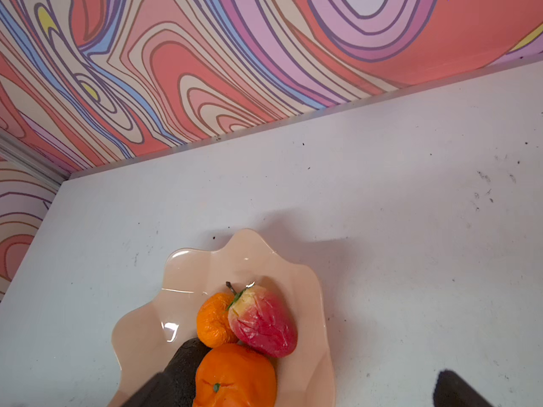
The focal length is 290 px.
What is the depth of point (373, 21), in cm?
38.4
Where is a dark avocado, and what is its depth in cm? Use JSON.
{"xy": [181, 369], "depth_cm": 28.5}
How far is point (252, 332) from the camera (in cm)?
27.4
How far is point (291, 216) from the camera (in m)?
0.393
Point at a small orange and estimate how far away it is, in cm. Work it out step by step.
Pixel: (235, 401)
Endpoints: (195, 383), (276, 395)
Size in pixels = √((276 - 195)² + (395 - 383)²) = 82 px
Physical size ≈ 7.4 cm
Depth = focal length × physical size / size in pixels = 290 × 7.4 / 82 = 26.2 cm
